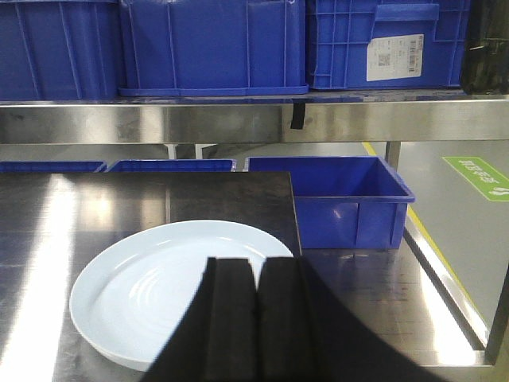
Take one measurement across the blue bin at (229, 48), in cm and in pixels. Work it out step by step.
Actual span ≈ 32.8 cm
Endpoints: (124, 48), (304, 48)
Span in the image = 304 − 124 = 180 px
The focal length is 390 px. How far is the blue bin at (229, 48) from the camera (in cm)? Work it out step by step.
Distance = focal length × actual span / span in the image = 390 × 32.8 / 180 = 71.1 cm
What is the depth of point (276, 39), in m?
0.716
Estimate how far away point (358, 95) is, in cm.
70.1
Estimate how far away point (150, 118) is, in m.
0.584
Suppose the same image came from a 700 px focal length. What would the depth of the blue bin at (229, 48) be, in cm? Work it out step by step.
Distance = focal length × actual span / span in the image = 700 × 32.8 / 180 = 127.6 cm
